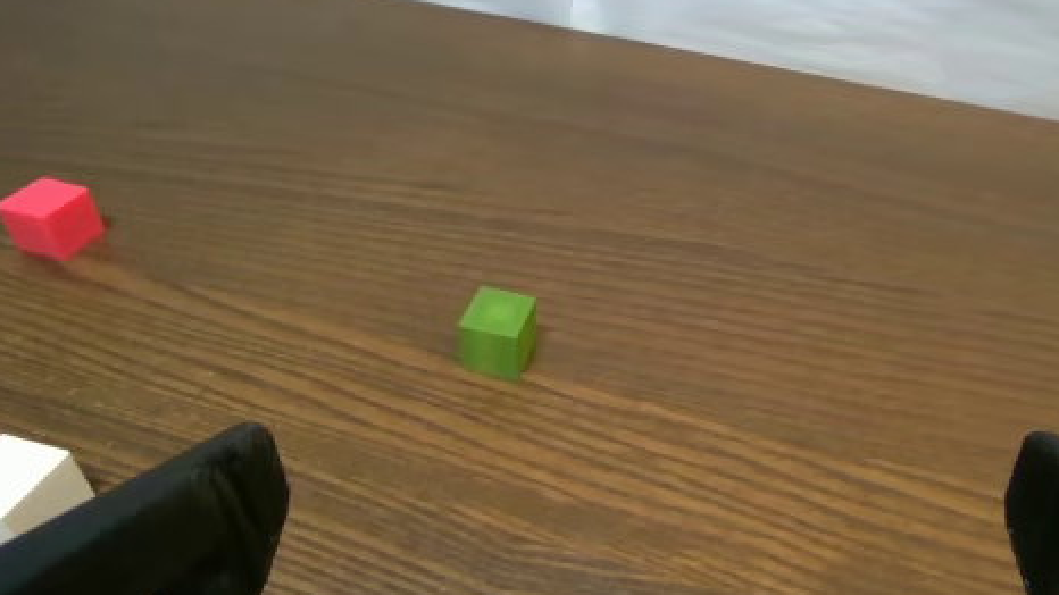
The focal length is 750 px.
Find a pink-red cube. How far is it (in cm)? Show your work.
Pixel: (48, 216)
Edge pixels: (32, 181), (74, 257)
Apparent size = sqrt((74 - 32)^2 + (257 - 181)^2) = 87 px
Actual size: about 4.1 cm
Depth = focal length * actual size / apparent size = 750 * 4.1 / 87 = 35.3 cm
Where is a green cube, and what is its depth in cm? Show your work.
Pixel: (498, 330)
Edge pixels: (488, 376), (505, 291)
Apparent size = sqrt((505 - 488)^2 + (376 - 291)^2) = 87 px
Actual size: about 3.8 cm
Depth = focal length * actual size / apparent size = 750 * 3.8 / 87 = 32.8 cm
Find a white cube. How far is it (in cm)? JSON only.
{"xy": [10, 489], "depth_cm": 23.2}
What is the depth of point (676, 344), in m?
0.357
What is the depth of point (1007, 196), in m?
0.498
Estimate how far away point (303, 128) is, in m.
0.479
